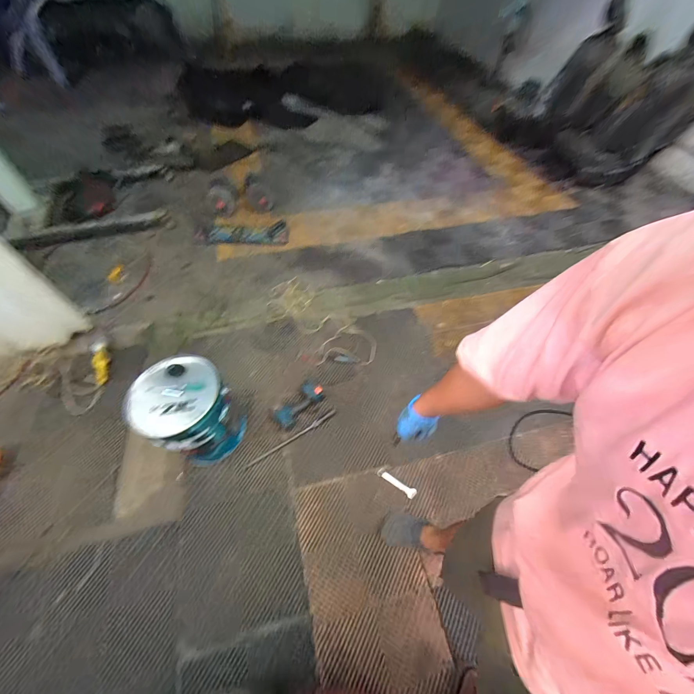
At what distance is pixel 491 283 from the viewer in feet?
6.165

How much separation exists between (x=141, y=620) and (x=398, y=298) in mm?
1755

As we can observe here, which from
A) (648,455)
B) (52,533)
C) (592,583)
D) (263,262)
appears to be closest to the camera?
(648,455)

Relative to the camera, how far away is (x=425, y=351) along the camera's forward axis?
156.6 cm

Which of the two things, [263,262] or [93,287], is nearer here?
[263,262]

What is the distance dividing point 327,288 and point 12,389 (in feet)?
4.894

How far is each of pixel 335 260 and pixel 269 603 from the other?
65.98 inches

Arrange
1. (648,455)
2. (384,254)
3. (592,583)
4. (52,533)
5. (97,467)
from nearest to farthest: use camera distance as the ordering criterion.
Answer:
1. (648,455)
2. (592,583)
3. (52,533)
4. (97,467)
5. (384,254)

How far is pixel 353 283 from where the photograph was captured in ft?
6.134

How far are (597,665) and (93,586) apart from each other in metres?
1.454

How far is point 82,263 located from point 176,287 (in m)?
0.770

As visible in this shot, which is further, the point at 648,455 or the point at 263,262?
the point at 263,262

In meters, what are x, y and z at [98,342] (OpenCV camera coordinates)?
(-1.280, -0.021, 1.544)

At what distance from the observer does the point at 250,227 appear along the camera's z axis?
2138 millimetres

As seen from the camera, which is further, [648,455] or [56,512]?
[56,512]

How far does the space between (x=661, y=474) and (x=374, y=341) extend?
4.637ft

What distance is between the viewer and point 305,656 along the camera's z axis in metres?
0.943

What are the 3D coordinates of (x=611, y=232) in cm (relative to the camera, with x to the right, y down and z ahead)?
(187.0, -80.9, 211.6)

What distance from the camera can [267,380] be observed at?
1497mm

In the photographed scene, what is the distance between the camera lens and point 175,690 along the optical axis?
2.845 feet

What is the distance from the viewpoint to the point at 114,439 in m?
1.367

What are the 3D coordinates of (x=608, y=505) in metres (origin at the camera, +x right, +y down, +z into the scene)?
(0.209, 0.127, 0.239)

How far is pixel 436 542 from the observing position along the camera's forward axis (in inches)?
39.92
